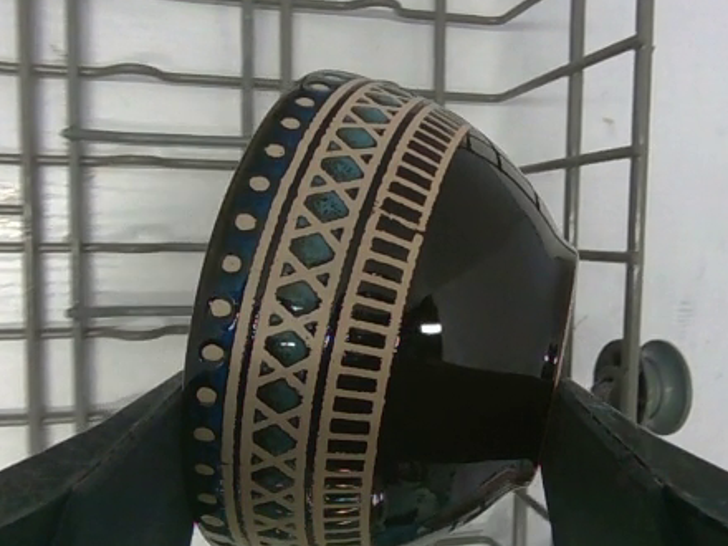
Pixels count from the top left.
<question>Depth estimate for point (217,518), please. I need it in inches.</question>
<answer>4.9in.</answer>
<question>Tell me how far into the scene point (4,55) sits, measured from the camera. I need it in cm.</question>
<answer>23.7cm.</answer>
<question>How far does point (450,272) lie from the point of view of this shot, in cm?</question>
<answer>11.7cm.</answer>
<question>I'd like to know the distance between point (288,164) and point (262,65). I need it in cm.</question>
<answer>14.8cm.</answer>
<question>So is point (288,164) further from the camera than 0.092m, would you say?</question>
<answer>Yes.</answer>
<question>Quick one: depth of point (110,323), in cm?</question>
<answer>24.8cm.</answer>
